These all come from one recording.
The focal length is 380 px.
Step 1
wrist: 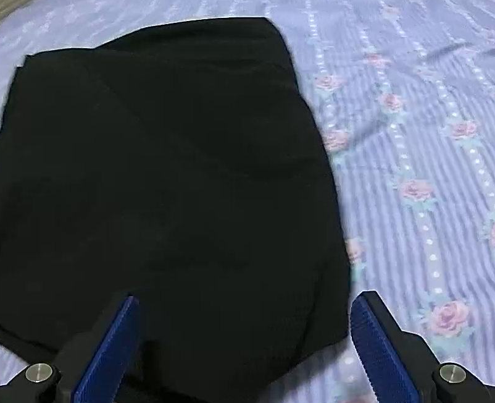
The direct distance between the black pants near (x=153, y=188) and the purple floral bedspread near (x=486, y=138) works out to 22.5 centimeters.
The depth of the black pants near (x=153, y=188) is 19.7 centimeters.
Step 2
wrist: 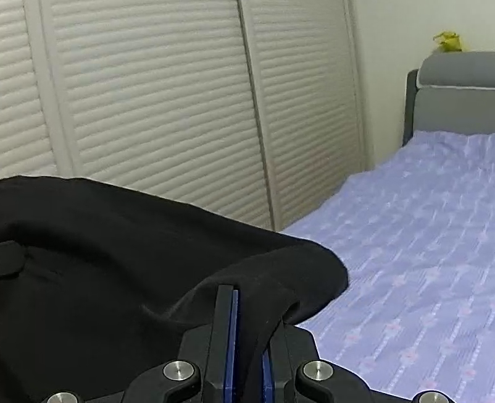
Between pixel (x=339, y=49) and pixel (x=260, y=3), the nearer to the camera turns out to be pixel (x=260, y=3).
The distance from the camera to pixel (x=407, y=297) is 60.8 centimeters.
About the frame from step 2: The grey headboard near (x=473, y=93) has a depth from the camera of 142.1 centimeters.
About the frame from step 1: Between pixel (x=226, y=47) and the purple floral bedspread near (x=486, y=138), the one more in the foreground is the purple floral bedspread near (x=486, y=138).
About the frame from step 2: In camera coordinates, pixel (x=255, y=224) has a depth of 177.3 centimeters.
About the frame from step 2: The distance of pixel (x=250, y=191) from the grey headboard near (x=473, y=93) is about 111.1 centimeters.
